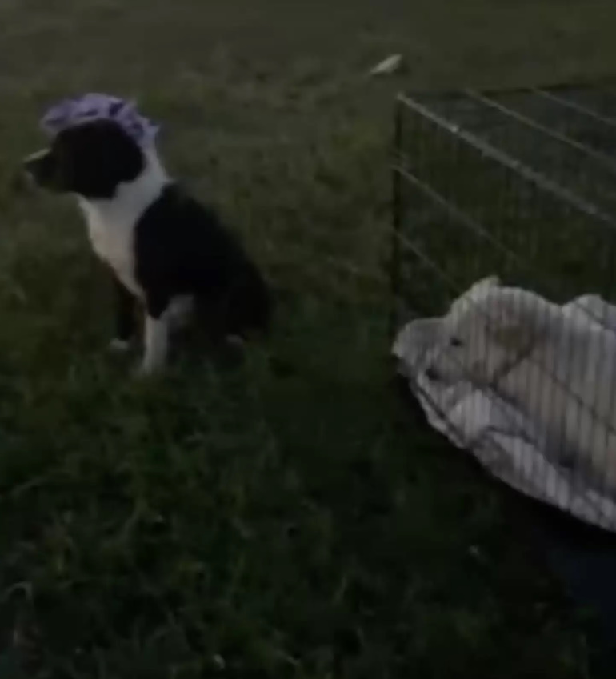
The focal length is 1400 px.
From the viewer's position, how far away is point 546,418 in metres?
2.62

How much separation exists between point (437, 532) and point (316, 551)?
0.72ft

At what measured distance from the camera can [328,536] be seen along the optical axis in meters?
2.35

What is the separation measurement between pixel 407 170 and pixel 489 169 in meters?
0.59

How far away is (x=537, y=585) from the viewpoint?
2273mm

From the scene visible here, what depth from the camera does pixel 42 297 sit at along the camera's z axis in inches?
133

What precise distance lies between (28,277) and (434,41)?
3.27 metres

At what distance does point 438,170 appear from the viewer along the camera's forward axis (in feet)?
12.8

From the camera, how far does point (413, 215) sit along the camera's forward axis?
3.76 meters

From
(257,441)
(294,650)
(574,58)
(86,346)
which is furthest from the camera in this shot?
(574,58)

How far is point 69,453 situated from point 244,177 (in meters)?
1.83

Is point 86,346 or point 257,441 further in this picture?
point 86,346

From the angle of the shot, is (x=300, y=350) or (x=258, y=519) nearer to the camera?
(x=258, y=519)

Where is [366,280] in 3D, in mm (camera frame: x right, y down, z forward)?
(146, -149, 3518)

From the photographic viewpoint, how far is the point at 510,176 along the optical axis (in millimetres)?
3676

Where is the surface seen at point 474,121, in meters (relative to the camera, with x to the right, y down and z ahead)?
(0.45, -0.60, 3.82)

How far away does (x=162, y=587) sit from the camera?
222cm

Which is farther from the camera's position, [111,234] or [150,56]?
[150,56]

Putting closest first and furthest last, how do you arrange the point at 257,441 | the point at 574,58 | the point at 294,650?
the point at 294,650 → the point at 257,441 → the point at 574,58

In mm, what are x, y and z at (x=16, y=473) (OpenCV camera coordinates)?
(-529, 242, 2545)

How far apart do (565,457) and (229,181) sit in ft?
6.39

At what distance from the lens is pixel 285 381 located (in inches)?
114

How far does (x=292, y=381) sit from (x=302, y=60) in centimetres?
321
